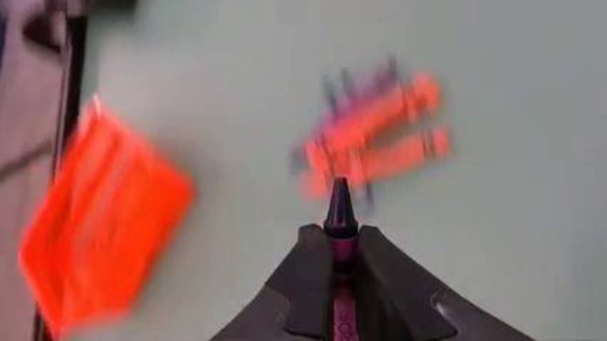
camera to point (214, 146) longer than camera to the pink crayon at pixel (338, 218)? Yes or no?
yes
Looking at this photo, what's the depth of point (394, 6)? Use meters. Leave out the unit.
0.312
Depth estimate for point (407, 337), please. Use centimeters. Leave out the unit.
6.2
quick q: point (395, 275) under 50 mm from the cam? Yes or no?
no
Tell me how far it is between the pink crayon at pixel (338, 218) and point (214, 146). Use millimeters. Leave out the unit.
289
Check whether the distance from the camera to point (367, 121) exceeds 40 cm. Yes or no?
no
